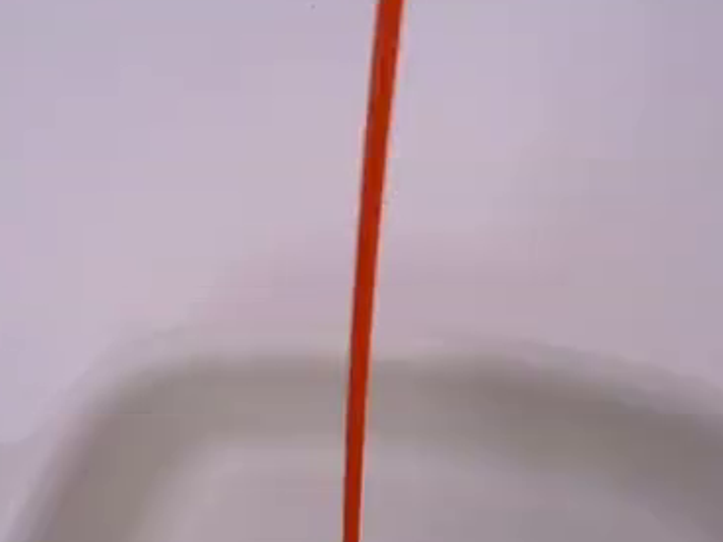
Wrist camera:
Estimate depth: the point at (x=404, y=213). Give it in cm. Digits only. 25.4
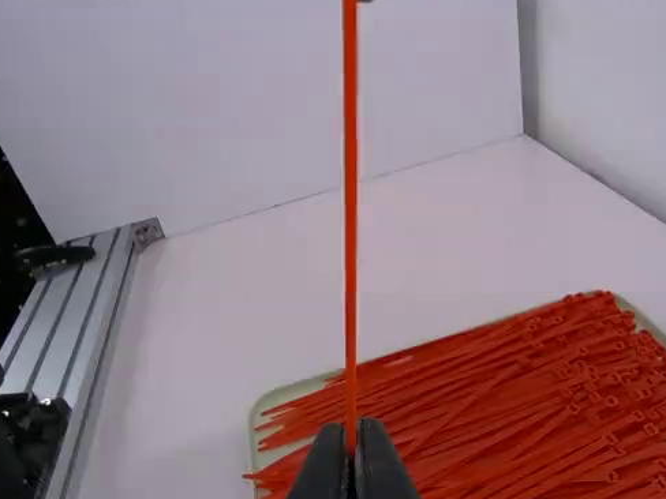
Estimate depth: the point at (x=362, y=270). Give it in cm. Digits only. 65.1
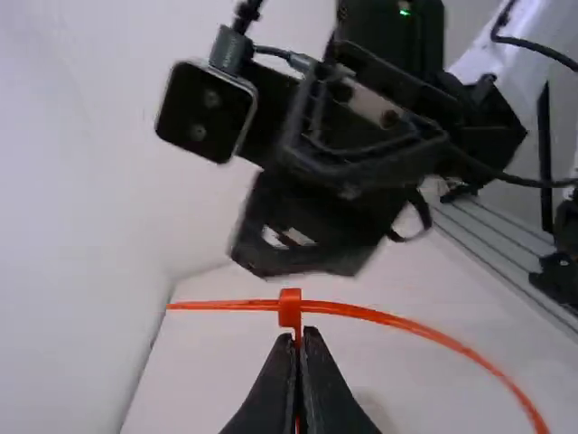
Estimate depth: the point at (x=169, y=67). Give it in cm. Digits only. 78.1
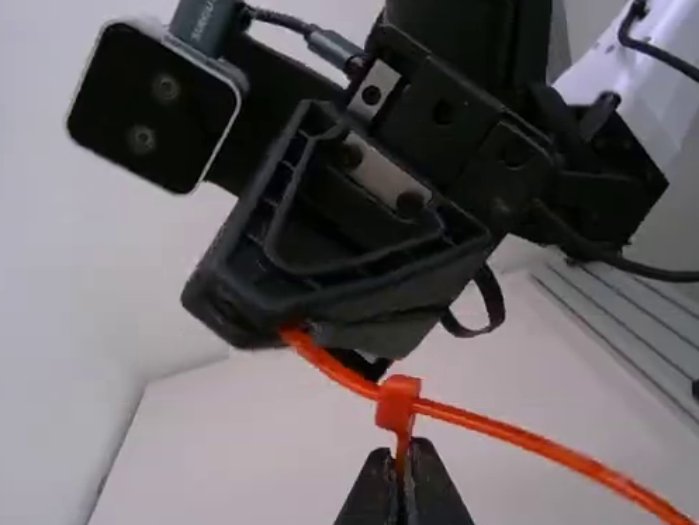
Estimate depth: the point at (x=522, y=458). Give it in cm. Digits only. 55.0
